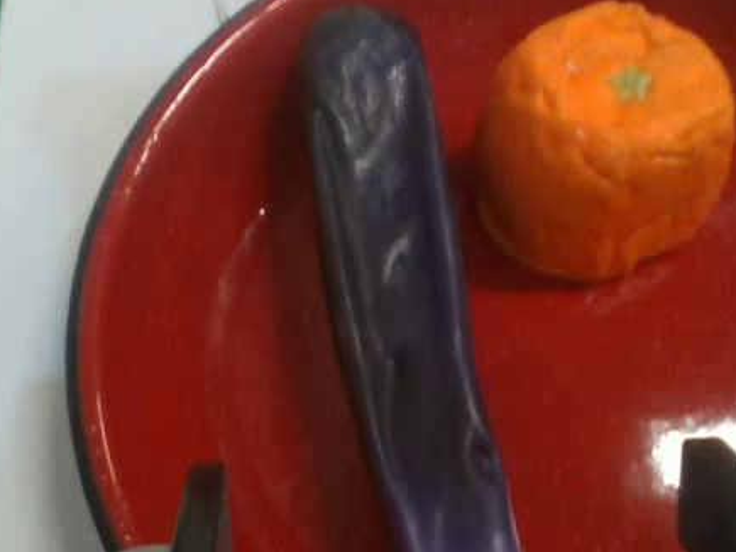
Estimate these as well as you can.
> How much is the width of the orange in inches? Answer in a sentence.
A grasp on the orange requires a jaw opening of about 2.3 in.
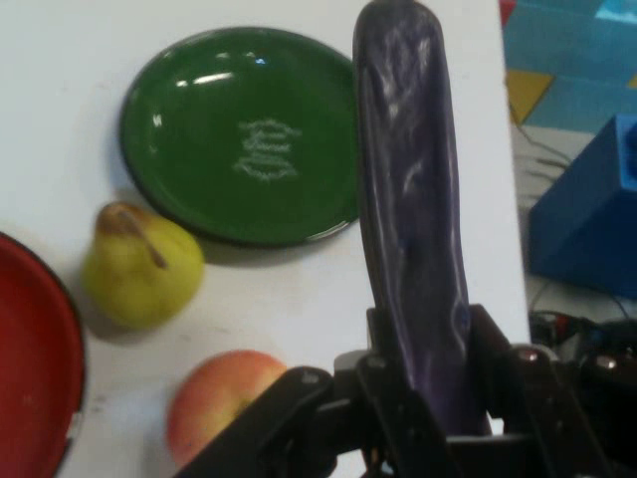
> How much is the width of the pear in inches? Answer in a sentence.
A grasp on the pear requires a jaw opening of about 2.9 in.
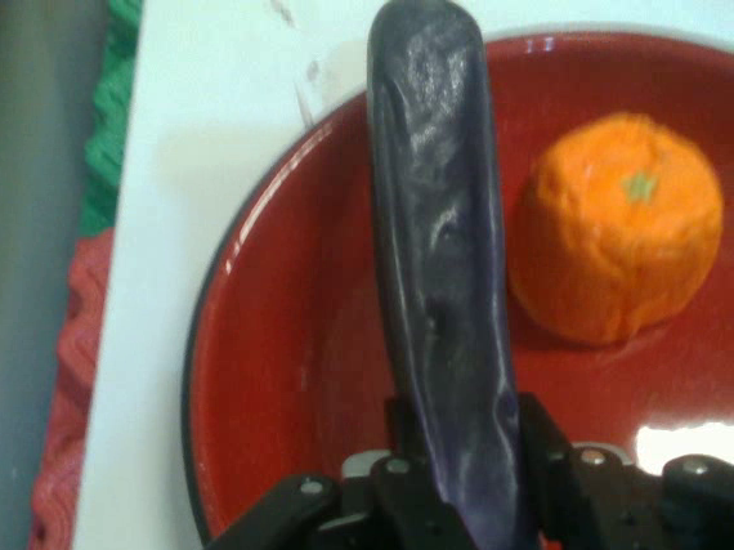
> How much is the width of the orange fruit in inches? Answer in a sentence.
A grasp on the orange fruit requires a jaw opening of about 2.4 in.
